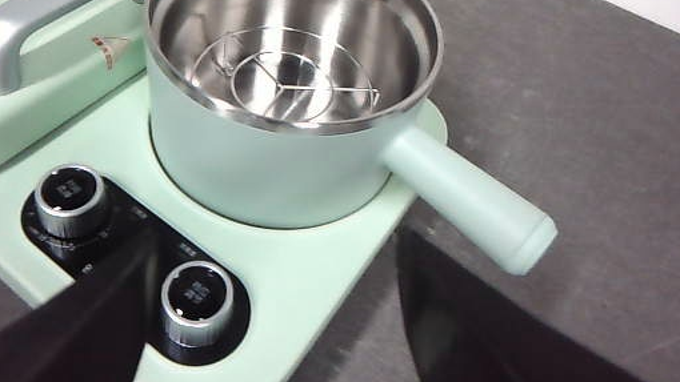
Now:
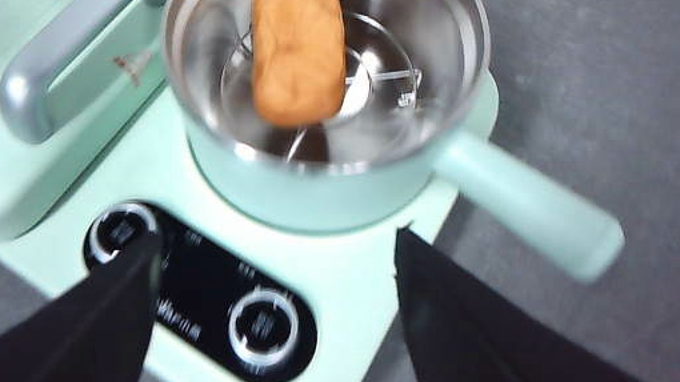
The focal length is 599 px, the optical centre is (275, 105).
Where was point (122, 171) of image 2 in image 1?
[77, 146]
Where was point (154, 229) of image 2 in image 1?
[101, 192]
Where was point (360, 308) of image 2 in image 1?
[297, 298]
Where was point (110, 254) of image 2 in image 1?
[51, 209]
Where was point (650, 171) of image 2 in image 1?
[584, 234]
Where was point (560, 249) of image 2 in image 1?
[496, 235]
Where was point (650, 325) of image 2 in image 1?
hidden
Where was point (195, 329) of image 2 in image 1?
hidden
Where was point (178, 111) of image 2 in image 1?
[143, 104]
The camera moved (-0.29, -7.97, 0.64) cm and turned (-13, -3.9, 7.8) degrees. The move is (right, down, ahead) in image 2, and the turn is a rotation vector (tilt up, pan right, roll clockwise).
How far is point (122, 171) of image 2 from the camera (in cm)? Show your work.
In image 1: (77, 146)
Lens distortion: small
Corrected for the turn = (77, 146) rotated by (13, 3.9, -7.8) degrees = (118, 34)
Shift in y = 34 − 171 = -137 px
Pixels from centre = 34 − 105 = -71 px
Depth = (focal length × move down − pixels from centre × move ahead) ÷ shift = (599 × (-7.97) − (-71) × 0.64) ÷ (-137) = (-4774.03 − (-45.44)) ÷ (-137) = -4728.59 ÷ (-137) = 34.5 cm
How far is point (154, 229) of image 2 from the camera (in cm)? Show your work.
In image 1: (101, 192)
Lens distortion: small
Corrected for the turn = (101, 192) rotated by (13, 3.9, -7.8) degrees = (150, 75)
Shift in y = 75 − 229 = -154 px
Pixels from centre = 75 − 105 = -30 px
Depth = (focal length × move down − pixels from centre × move ahead) ÷ shift = (599 × (-7.97) − (-30) × 0.64) ÷ (-154) = (-4774.03 − (-19.2)) ÷ (-154) = -4754.83 ÷ (-154) = 30.9 cm
